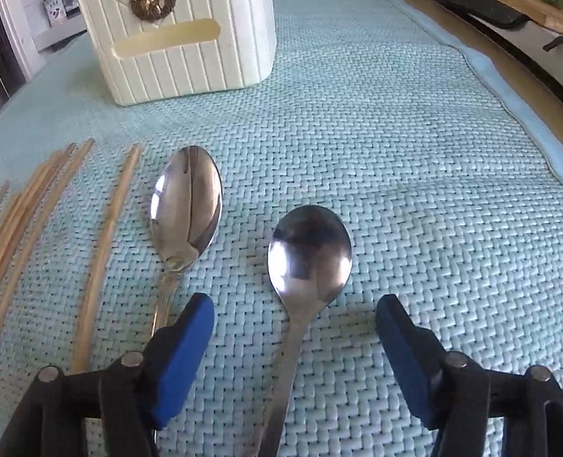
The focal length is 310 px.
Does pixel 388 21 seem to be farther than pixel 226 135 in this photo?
Yes

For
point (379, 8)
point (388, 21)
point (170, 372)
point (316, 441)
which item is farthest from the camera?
point (379, 8)

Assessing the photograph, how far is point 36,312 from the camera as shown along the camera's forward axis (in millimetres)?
132

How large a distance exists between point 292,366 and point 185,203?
0.296 ft

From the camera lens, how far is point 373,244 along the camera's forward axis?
145 millimetres

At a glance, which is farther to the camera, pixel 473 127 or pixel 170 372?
pixel 473 127

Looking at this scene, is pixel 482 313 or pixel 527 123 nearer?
pixel 482 313

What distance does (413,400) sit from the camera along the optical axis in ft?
0.231

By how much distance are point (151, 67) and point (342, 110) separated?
0.164 meters

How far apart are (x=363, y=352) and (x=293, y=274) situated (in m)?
0.043

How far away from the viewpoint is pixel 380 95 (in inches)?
8.84

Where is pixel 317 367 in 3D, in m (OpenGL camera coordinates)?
(0.014, -0.055, -0.113)

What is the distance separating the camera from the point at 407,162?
0.176 m

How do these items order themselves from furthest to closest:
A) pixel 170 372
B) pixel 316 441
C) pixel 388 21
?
pixel 388 21 → pixel 316 441 → pixel 170 372

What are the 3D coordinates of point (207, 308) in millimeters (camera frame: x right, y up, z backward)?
(-28, -30, -112)

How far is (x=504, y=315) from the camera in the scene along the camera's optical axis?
4.43 inches

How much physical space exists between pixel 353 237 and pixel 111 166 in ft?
0.569

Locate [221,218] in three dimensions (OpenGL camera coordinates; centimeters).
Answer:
(-3.2, 0.5, -16.2)

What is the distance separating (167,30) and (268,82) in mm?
100

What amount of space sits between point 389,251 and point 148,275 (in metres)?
0.119

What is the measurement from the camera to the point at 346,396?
10.5cm

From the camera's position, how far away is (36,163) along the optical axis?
0.225 meters

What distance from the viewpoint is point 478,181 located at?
163mm
